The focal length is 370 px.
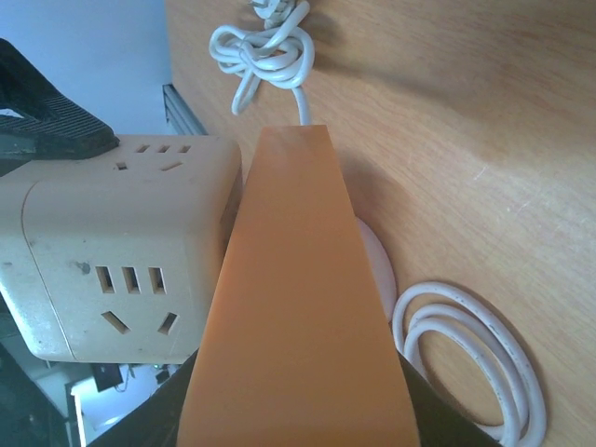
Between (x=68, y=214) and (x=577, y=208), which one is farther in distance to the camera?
(x=577, y=208)

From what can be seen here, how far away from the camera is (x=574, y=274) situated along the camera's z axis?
157 millimetres

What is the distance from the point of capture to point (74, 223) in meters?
0.088

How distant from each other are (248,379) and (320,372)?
0.041 ft

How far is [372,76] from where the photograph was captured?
0.757ft

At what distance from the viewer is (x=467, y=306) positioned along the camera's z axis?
0.205m

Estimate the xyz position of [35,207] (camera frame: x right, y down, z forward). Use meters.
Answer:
(-0.067, -0.004, 0.094)

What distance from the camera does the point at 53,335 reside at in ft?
0.326

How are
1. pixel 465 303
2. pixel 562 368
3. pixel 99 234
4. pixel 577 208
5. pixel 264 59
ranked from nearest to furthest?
pixel 99 234, pixel 577 208, pixel 562 368, pixel 465 303, pixel 264 59

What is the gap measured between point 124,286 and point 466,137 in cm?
17.0

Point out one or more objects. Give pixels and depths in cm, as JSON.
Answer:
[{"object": "cube", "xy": [122, 252], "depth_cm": 8.9}]

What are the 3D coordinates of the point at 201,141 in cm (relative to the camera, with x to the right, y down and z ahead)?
(-3.4, -2.9, 13.1)

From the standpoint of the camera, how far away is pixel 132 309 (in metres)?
0.097

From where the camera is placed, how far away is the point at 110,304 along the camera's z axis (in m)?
0.096

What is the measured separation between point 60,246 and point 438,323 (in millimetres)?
200

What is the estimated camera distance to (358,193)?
27.6 centimetres

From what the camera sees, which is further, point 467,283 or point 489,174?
point 467,283

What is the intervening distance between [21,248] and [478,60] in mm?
190
